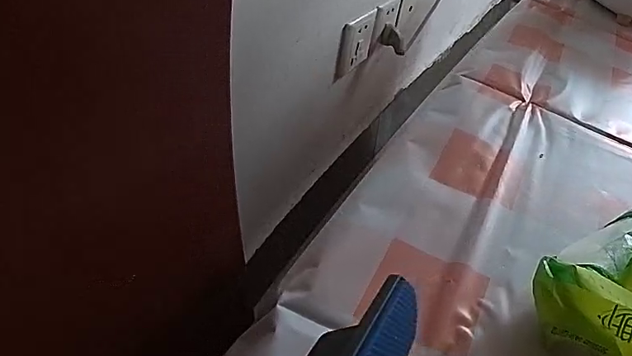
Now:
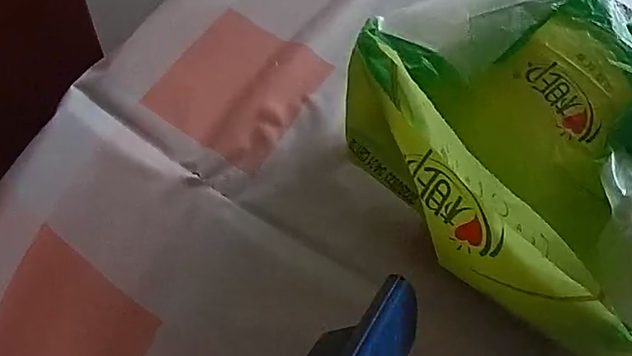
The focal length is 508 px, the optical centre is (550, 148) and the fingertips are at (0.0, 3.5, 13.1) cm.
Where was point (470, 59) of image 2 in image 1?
[613, 265]
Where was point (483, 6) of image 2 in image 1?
[606, 239]
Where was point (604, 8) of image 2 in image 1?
out of view
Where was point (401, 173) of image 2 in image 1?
[589, 333]
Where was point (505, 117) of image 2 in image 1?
out of view
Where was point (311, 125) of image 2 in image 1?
[490, 321]
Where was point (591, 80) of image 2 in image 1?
out of view
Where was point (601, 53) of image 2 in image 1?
out of view
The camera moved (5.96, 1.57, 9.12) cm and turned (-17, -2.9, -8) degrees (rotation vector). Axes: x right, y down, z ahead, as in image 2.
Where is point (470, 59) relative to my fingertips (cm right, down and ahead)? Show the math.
In image 1: (613, 265)
Lens distortion: small
Without the rotation = (613, 265) rotated by (17, 2.9, 8) degrees = (631, 122)
Parallax in x = 631 - 470 = 161 px
Pixels from centre = 631 - 550 = 81 px
Depth = (focal length * move right - pixels from centre * move ahead) / parallax = (508 * 5.96 - 81 * 9.12) / 161 = (3027.68 - 738.72) / 161 = 2288.96 / 161 = 14.2 cm
Right of the camera = (x - centre x) * depth / focal length = (470 - 550) * 14.2 / 508 = -2.2 cm
Down from the camera = (y - centre y) * depth / focal length = (59 - 148) * 14.2 / 508 = -2.5 cm
From the fingertips = (right, down, depth) - fingertips = (-2.2, -2.5, 14.2) - (0.0, 3.5, 13.1) = (-2.2, -6.0, 1.1) cm
Between the fingers? no
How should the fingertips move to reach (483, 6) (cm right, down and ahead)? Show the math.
In image 1: (606, 239)
Lens distortion: small
Without the rotation = (606, 239) rotated by (17, 2.9, 8) degrees = (629, 96)
Parallax in x = 629 - 483 = 146 px
Pixels from centre = 629 - 550 = 79 px
Depth = (focal length * move right - pixels from centre * move ahead) / parallax = (508 * 5.96 - 79 * 9.12) / 146 = (3027.68 - 720.48) / 146 = 2307.2 / 146 = 15.8 cm
Right of the camera ~ -2.2 cm
Down from the camera ~ -4.6 cm
From the fingertips = (right, down, depth) - fingertips = (-2.2, -4.6, 15.8) - (0.0, 3.5, 13.1) = (-2.2, -8.1, 2.7) cm
Between the fingers? no
